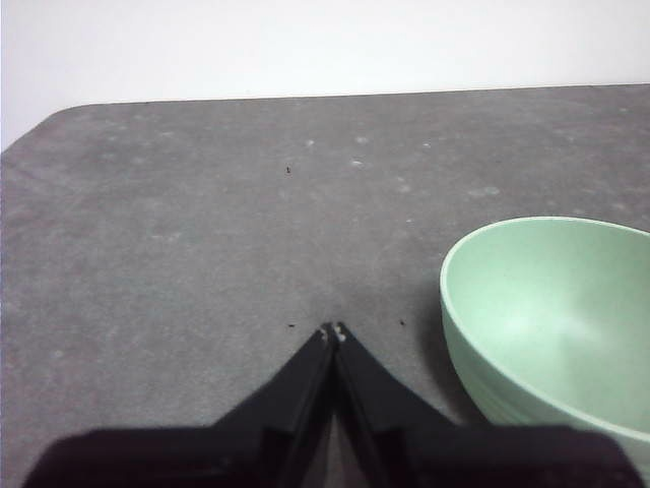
Does pixel (348, 349) lie farther from the camera than pixel (414, 172)? Answer yes or no. -> no
Does pixel (463, 422) lie farther from the camera than pixel (259, 58)? Answer yes or no. -> no
Does pixel (391, 394) lie farther from the camera than pixel (231, 146)? Answer yes or no. -> no
pixel (560, 327) further than 600 mm from cam
Answer yes or no. -> no
Between pixel (560, 327) and pixel (348, 349), what's the distance? -> About 216 mm, straight-line.
Between pixel (391, 394) and pixel (259, 58), how far is it? -> approx 731 mm
